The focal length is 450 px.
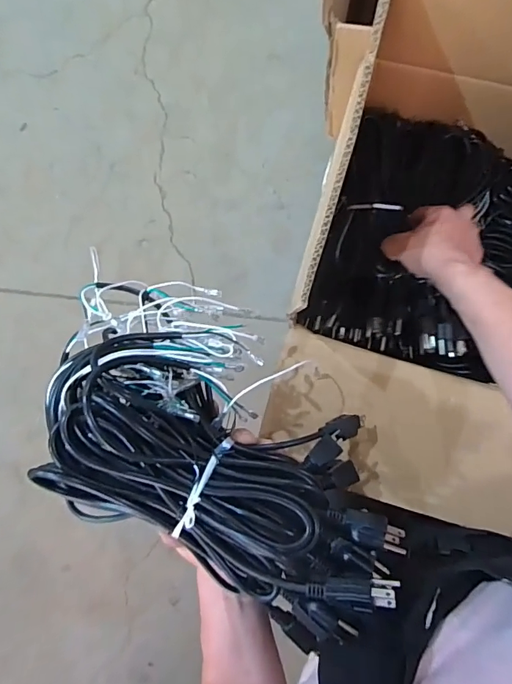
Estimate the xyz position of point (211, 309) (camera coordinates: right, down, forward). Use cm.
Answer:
(-4.8, -3.5, 48.4)

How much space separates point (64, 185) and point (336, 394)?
1436mm

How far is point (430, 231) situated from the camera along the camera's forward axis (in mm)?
531

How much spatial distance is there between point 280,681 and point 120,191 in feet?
4.843

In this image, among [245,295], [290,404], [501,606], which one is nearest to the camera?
[501,606]

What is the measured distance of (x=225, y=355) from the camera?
0.441m

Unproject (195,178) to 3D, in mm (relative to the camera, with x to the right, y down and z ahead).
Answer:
(-204, -551, 1517)

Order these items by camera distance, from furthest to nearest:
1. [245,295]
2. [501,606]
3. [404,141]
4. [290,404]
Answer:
[245,295] → [404,141] → [290,404] → [501,606]

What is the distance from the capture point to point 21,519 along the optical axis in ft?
5.578

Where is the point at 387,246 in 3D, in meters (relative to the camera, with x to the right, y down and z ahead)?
(0.169, -0.123, 0.577)

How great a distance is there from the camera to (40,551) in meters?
1.674

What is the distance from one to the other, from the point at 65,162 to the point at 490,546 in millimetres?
1678

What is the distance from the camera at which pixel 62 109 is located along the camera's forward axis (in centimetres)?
157.2

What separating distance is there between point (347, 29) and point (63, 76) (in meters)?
1.413

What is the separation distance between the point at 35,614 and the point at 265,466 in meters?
1.753

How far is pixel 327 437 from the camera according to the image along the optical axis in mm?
456

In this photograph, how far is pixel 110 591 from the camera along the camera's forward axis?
160.4 centimetres

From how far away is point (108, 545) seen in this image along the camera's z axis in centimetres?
161.8

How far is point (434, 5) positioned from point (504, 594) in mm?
524

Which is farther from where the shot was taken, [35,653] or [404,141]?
[35,653]

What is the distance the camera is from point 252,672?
0.461 metres

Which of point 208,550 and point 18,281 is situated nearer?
point 208,550
